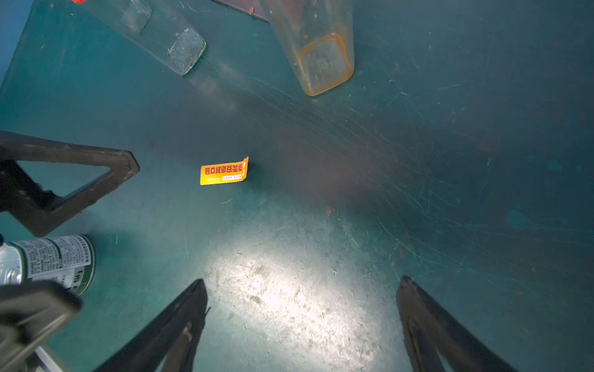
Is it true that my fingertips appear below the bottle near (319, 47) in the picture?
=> Yes.
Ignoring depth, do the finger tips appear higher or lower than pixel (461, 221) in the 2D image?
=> In the 2D image, the finger tips appear lower than pixel (461, 221).
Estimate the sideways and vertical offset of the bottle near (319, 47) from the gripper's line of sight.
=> 0.016 m to the right and 0.098 m up should do it.
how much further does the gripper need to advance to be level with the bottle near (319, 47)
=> Around 0.127 m to go.
